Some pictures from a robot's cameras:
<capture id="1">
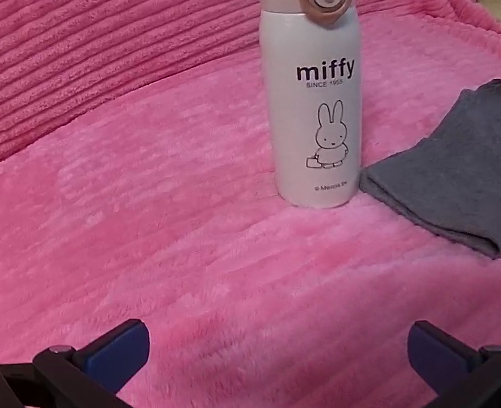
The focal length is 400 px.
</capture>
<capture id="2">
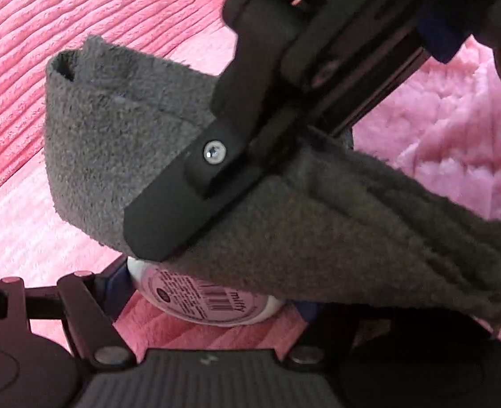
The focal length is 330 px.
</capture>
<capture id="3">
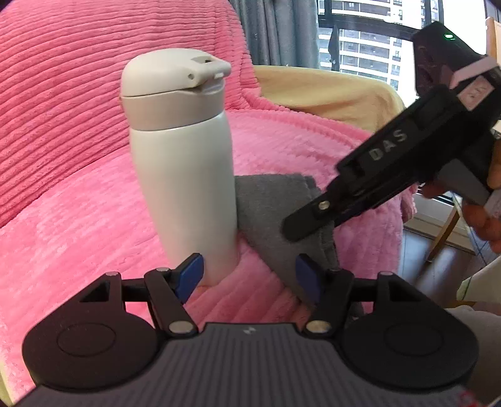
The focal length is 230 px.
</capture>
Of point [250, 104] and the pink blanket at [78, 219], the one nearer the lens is the pink blanket at [78, 219].
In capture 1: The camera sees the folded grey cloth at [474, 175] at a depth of 29.9 cm.
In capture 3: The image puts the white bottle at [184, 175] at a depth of 12.6 cm.
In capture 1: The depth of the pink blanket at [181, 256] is 29.7 cm.
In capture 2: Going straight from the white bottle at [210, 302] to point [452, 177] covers 15.7 cm.
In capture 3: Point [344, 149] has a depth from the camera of 45.4 cm.
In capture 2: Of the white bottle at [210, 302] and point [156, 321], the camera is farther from point [156, 321].
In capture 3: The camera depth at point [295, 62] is 66.3 cm.
